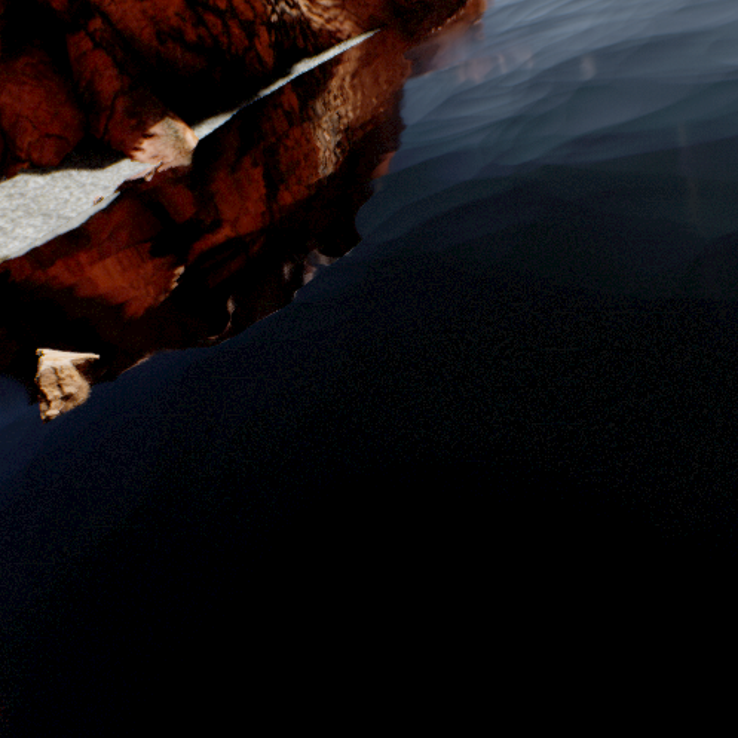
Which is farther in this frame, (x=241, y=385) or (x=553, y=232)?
(x=553, y=232)

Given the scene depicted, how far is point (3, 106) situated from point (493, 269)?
1281 inches

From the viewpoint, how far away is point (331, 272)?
13.7 meters

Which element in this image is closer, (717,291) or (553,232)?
(717,291)

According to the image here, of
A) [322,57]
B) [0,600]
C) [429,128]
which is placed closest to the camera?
[0,600]

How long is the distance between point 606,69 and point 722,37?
3.58m

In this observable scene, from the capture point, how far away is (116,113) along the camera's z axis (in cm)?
2814

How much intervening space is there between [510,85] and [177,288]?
15.6 meters

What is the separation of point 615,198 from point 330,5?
31.9 metres

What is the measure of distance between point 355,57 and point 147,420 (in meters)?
29.8

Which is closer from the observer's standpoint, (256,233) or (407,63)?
(256,233)

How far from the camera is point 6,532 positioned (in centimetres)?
1004

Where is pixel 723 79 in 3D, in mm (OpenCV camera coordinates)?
(10709, -8788, 15036)

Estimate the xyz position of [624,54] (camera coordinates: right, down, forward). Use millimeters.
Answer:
(9594, -11915, 18560)

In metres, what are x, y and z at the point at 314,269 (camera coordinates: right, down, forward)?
(-1.68, -2.97, 14.12)

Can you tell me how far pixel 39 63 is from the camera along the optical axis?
28732 mm

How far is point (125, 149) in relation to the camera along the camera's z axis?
27779mm

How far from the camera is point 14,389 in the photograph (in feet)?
46.6

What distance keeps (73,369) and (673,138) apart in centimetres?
1800

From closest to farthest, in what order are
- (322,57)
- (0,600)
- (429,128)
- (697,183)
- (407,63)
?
(0,600), (697,183), (429,128), (407,63), (322,57)

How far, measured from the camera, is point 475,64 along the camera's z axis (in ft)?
75.2

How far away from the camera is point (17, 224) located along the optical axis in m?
25.0

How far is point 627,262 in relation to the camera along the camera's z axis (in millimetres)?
10641
